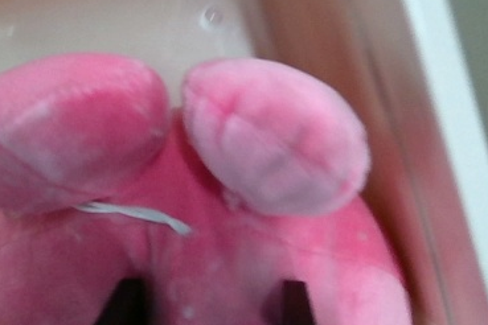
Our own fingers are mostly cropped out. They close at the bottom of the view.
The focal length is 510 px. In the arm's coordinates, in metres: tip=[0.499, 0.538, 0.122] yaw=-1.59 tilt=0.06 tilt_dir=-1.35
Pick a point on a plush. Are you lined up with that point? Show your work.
Plush: pixel (221, 204)
Where the gripper would land: (215, 311)
Offset right in the picture ~ 0.002 m
Offset up in the picture ~ 0.034 m
Picture right, in the arm's axes = (cos(yaw), sin(yaw)) = (cos(-1.59), sin(-1.59)) = (-0.019, -1.000)
Picture up, in the arm's axes = (-sin(yaw), cos(yaw)) = (1.000, -0.019)
Move = offset right * picture right + offset up * picture up = 0.002 * (-0.019, -1.000) + 0.034 * (1.000, -0.019) = (0.034, -0.003) m
Target = tip + move = (0.499, 0.538) + (0.034, -0.003) = (0.533, 0.535) m
Distance to move = sqrt(0.034**2 + (-0.003)**2) = 0.034 m
Lined up (within 0.02 m)? 0.034 >= 0.02, so no
